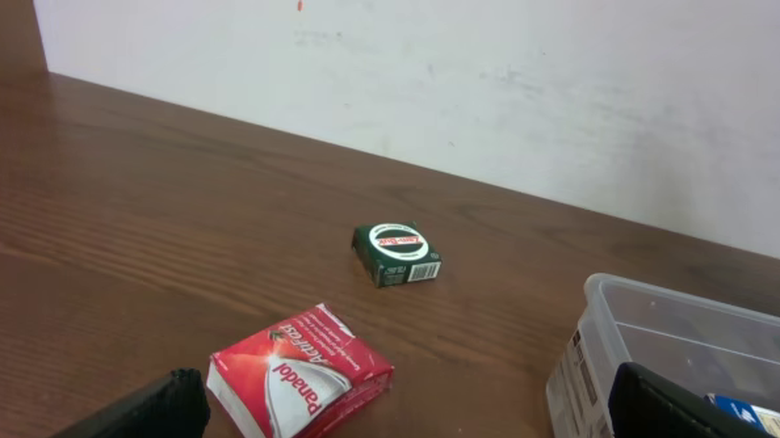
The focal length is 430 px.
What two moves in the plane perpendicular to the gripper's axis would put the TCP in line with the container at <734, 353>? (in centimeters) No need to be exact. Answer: The sideways and vertical offset from the gripper's axis to the container at <734, 353> is 24 cm to the right and 13 cm down.
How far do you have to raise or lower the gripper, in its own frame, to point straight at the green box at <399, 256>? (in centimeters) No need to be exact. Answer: For the arm to point straight at the green box at <399, 256>, its up/down shift in the tool frame is 11 cm down.
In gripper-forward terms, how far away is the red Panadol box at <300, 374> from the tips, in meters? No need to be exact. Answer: Roughly 0.11 m ahead of the tips.
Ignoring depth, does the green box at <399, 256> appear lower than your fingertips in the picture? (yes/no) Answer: No.
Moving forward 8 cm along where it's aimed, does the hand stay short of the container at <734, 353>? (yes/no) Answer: yes
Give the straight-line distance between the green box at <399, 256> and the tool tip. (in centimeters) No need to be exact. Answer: 28 cm away.
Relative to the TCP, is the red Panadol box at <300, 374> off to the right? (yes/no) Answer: no
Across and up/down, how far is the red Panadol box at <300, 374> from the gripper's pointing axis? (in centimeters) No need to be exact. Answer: Move the gripper 5 cm to the left and 10 cm down.
